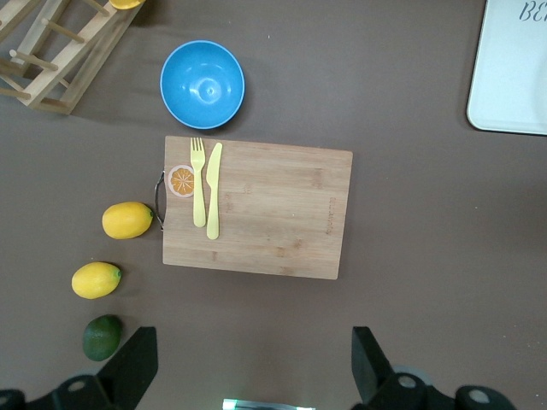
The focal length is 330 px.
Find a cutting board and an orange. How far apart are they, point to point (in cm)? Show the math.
Cutting board: at (282, 192), depth ≈ 59.0 cm
Orange: at (181, 175), depth ≈ 58.5 cm
Difference across the image ≈ 18.1 cm
Depth difference = 59.0 - 58.5 = 0.5 cm
Straight-line distance = √(difference across the image² + depth difference²) = √(18.1² + 0.5²) = 18.1 cm
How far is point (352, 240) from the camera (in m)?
0.62
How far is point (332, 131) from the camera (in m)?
0.58
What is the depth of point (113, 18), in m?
0.51
